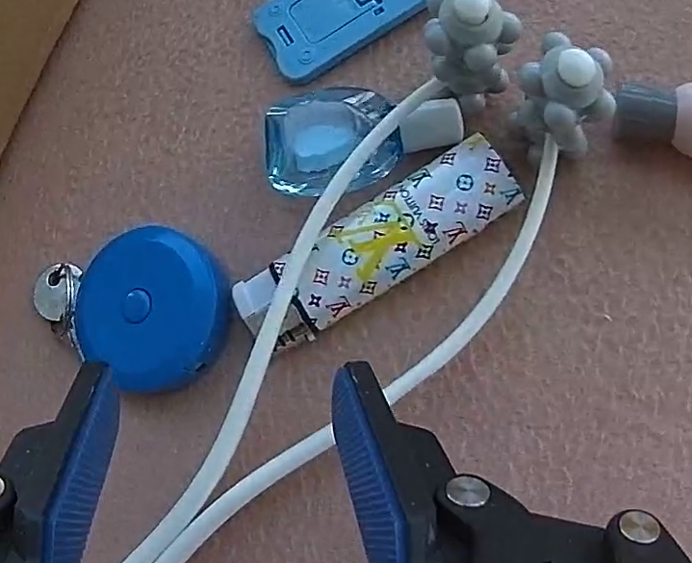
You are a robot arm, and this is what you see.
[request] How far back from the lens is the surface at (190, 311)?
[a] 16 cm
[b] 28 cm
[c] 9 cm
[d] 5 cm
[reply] a
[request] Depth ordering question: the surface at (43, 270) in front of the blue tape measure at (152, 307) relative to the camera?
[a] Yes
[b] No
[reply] b
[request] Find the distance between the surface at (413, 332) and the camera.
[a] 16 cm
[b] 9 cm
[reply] a
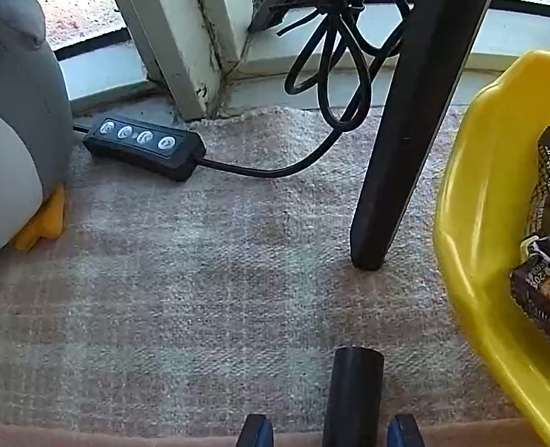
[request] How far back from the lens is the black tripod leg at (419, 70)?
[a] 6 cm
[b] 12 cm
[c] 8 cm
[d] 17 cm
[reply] b
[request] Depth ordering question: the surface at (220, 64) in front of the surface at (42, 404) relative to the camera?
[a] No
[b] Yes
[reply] a
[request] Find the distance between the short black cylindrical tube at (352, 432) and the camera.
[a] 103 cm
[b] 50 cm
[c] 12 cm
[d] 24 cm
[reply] c
